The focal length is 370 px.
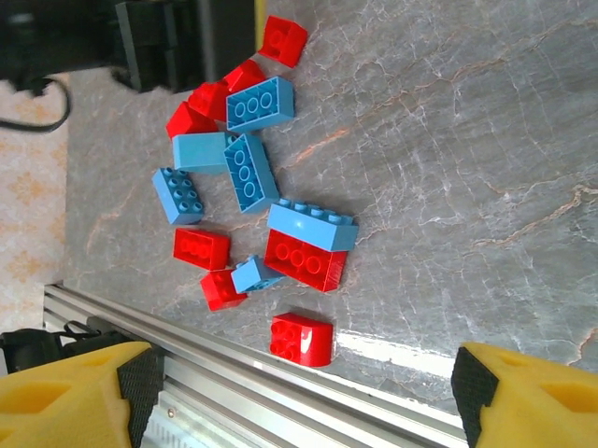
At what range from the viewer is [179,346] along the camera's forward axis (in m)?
0.414

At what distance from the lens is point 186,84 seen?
0.641 ft

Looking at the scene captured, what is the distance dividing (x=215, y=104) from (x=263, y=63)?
60 millimetres

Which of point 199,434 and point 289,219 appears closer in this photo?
point 289,219

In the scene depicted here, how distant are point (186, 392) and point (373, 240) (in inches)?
11.43

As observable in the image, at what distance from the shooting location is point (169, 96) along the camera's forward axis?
17.10 inches

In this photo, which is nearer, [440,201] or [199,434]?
[440,201]

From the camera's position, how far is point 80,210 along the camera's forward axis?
592 mm

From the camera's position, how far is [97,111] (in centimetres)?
55.8

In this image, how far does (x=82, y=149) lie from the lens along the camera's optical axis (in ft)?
1.939

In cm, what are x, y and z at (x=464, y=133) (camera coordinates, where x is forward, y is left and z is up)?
(22.8, -10.2, 5.5)

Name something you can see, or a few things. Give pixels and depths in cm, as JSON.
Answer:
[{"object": "red brick", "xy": [302, 337], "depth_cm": 28.1}, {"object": "aluminium rail", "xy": [234, 373], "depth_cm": 35.9}]

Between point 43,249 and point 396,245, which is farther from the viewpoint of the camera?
point 43,249

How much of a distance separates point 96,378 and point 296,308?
0.247 meters

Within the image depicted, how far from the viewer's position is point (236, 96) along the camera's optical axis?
0.324 meters

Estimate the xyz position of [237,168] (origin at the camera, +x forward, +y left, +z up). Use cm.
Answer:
(33.2, 5.9, 4.8)

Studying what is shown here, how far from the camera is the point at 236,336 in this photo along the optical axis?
35.5 centimetres

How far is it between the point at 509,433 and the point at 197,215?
348mm
